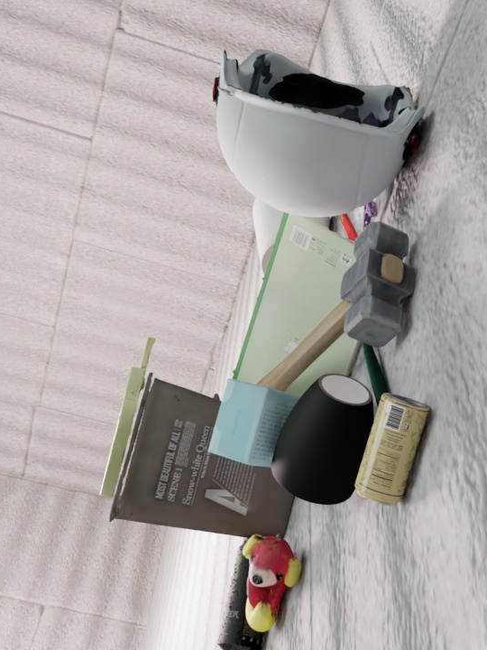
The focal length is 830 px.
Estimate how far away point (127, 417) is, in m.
1.102
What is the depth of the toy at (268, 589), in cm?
94.2
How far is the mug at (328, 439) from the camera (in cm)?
77.4
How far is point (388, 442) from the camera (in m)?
0.619
